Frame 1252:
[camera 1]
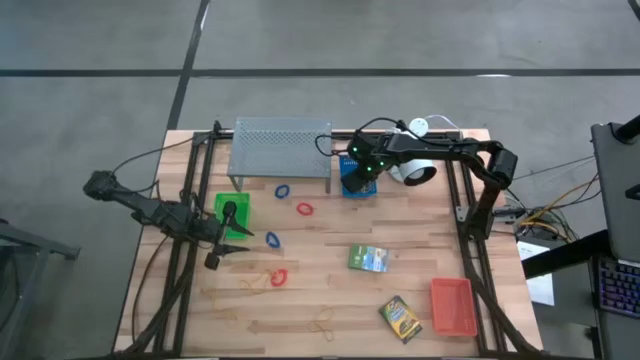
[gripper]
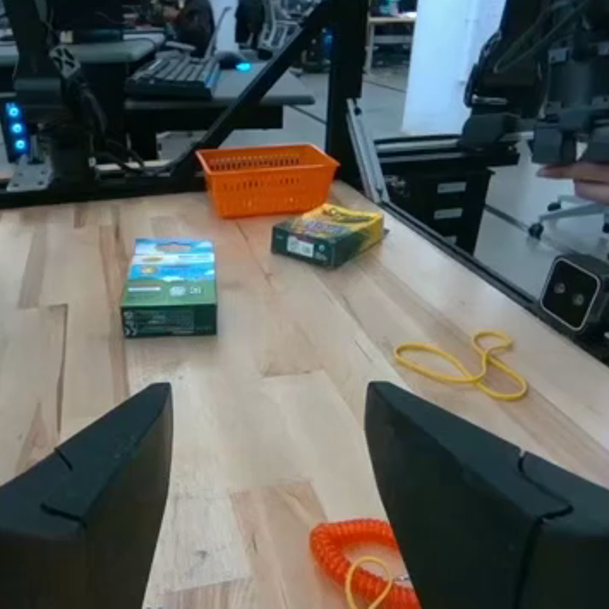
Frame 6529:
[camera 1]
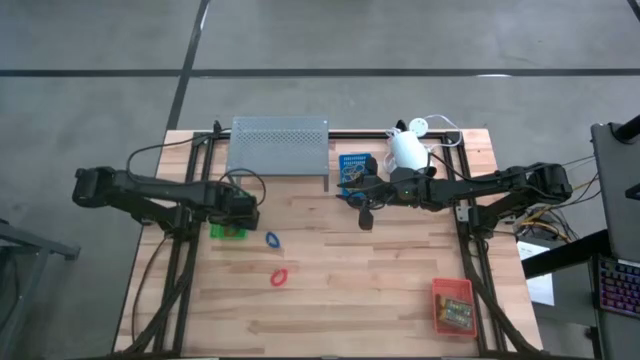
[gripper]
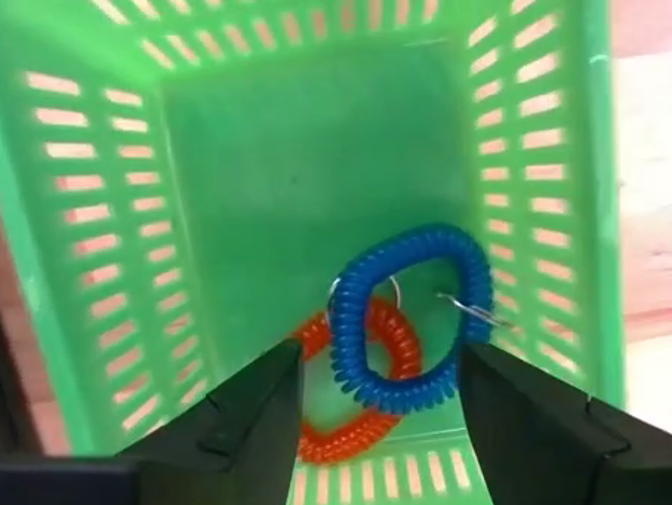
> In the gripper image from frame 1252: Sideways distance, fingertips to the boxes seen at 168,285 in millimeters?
Left: 54 mm
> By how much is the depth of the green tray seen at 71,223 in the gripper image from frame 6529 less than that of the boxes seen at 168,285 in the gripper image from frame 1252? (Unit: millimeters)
340 mm
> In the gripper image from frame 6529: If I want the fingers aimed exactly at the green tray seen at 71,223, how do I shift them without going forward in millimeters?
Left: 67 mm, up: 30 mm
